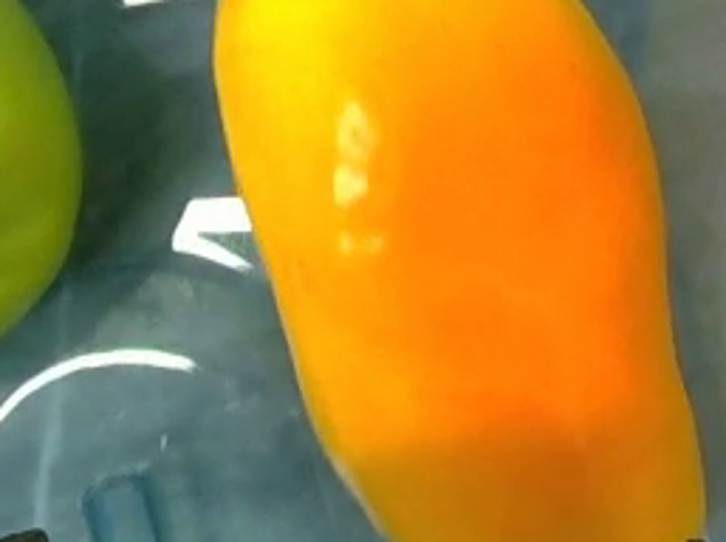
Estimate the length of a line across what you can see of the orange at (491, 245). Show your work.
Physical span ≈ 5.8 cm
Endpoints: (282, 311), (662, 192)
Apparent span = √((662 - 282)² + (311 - 192)²) = 398 px
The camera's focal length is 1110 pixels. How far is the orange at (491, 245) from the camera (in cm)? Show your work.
Depth = focal length · physical span / apparent span = 1110 · 5.8 / 398 = 16.2 cm
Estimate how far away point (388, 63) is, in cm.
14.6
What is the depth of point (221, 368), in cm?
21.0
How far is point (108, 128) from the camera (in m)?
0.206
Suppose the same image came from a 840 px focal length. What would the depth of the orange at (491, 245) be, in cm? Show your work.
Depth = focal length · physical span / apparent span = 840 · 5.8 / 398 = 12.2 cm
